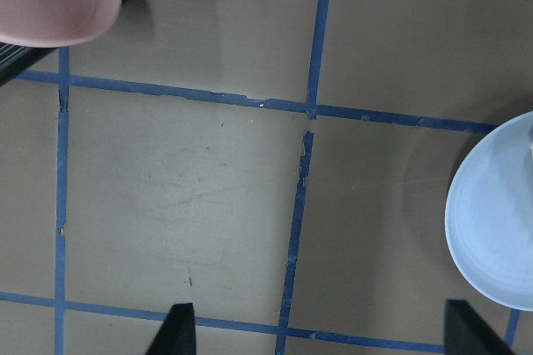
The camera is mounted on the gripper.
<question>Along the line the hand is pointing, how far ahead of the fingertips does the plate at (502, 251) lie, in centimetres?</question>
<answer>24.8 centimetres</answer>
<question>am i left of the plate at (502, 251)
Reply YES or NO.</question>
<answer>YES</answer>
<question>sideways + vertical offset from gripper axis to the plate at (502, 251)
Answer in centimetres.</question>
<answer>right: 20.9 centimetres, down: 5.8 centimetres</answer>
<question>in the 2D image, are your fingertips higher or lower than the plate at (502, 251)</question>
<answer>lower</answer>
